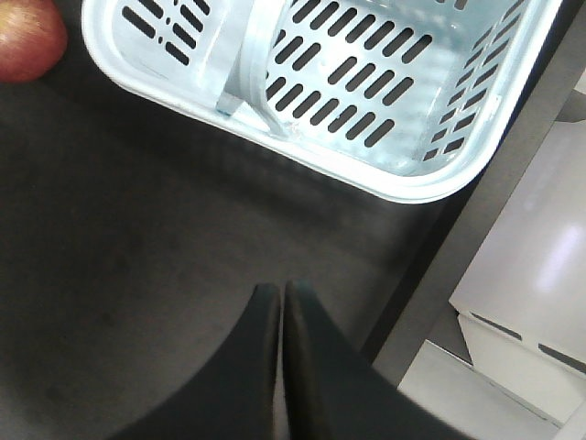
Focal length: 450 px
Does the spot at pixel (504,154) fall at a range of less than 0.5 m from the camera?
yes
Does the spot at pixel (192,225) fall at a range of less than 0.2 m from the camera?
no
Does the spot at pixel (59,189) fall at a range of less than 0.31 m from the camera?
no
